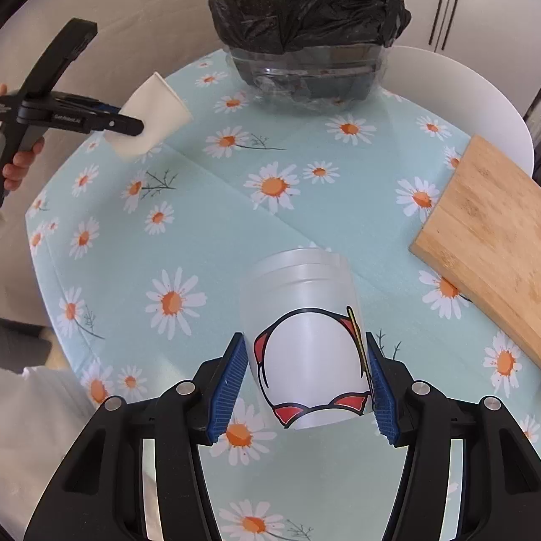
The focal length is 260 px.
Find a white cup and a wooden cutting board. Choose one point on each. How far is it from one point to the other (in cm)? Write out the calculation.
White cup: at (301, 312), depth ~ 8.9 cm
Wooden cutting board: at (494, 233), depth ~ 21.7 cm
Difference across the image ~ 21.8 cm
Depth difference = 21.7 - 8.9 = 12.8 cm
Straight-line distance = sqrt(difference across the image**2 + depth difference**2) = sqrt(21.8**2 + 12.8**2) = 25.3 cm
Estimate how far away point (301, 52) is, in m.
0.191
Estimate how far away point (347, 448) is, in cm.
17.4
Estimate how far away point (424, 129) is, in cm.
29.5
